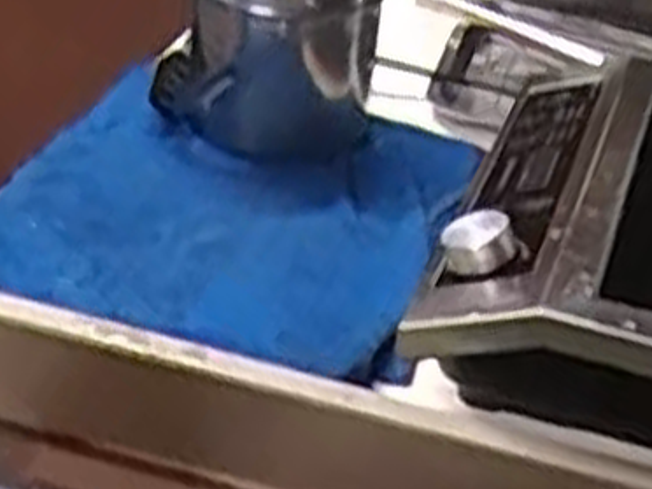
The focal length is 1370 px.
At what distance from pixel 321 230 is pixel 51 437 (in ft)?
0.80

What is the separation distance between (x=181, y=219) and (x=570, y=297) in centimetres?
29.9

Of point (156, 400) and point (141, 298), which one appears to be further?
point (141, 298)

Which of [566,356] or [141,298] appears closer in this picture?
[566,356]

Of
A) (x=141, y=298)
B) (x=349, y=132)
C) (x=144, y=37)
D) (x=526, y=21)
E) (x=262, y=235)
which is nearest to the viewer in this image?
(x=141, y=298)

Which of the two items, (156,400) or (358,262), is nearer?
(156,400)

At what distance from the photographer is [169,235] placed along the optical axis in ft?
3.00

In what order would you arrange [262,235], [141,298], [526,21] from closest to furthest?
[141,298]
[262,235]
[526,21]

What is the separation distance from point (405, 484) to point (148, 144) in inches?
15.31

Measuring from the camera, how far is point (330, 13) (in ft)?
3.37

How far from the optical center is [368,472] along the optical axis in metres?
0.73

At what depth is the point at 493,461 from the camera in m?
0.69

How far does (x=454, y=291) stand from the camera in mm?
750

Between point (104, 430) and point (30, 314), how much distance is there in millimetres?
75

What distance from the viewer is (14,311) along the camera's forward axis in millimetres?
748

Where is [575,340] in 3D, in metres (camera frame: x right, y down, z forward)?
(0.126, 0.049, 0.690)

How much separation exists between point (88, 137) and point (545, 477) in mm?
465

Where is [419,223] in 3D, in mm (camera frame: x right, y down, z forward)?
(67, -15, 969)

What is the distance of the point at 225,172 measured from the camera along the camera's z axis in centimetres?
98.5

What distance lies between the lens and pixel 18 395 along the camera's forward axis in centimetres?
76.9

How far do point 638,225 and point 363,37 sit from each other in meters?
0.28

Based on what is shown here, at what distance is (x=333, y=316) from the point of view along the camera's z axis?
85.3cm

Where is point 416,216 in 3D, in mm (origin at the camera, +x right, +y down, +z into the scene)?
(64, -20, 972)
